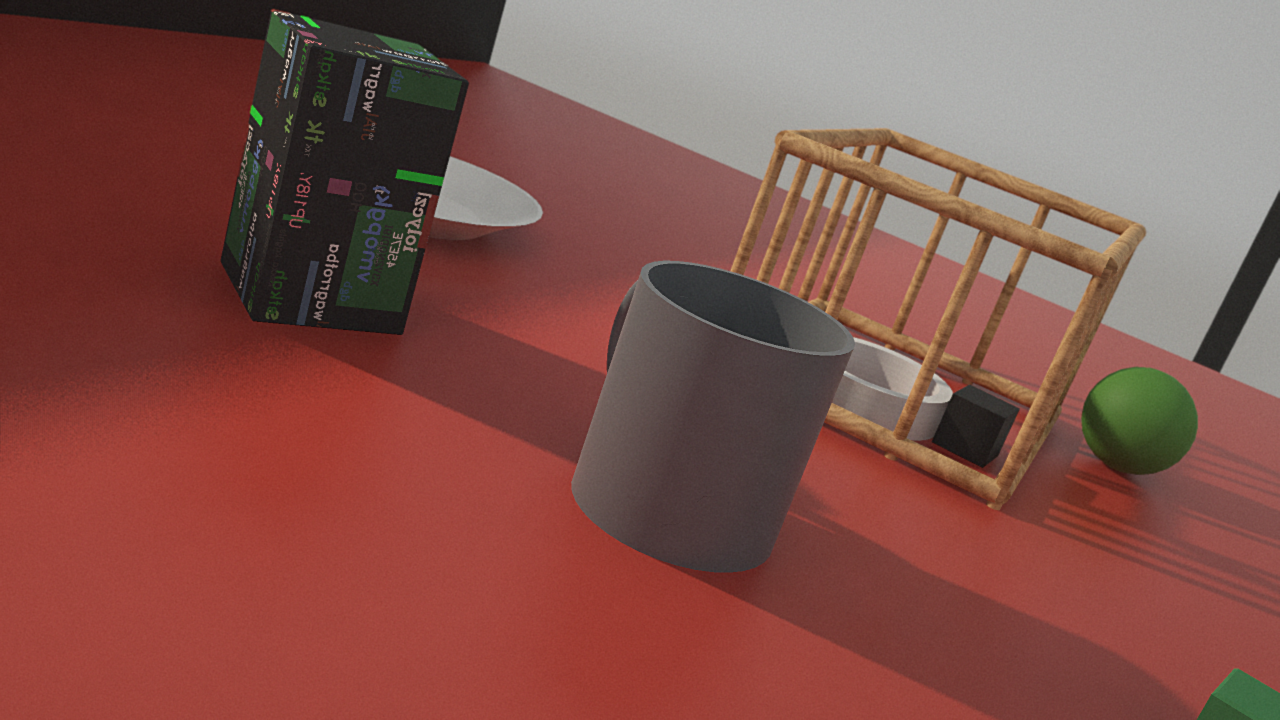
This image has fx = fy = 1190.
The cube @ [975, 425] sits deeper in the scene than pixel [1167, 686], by 7in.
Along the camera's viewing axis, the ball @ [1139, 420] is 28in out.
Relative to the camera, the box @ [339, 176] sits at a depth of 21in.
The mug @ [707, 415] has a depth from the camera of 17in.
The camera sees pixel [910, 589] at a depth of 20in.
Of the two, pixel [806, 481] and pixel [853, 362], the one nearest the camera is pixel [806, 481].
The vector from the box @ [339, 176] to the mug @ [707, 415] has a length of 8in.
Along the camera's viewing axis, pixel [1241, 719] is 17in out.
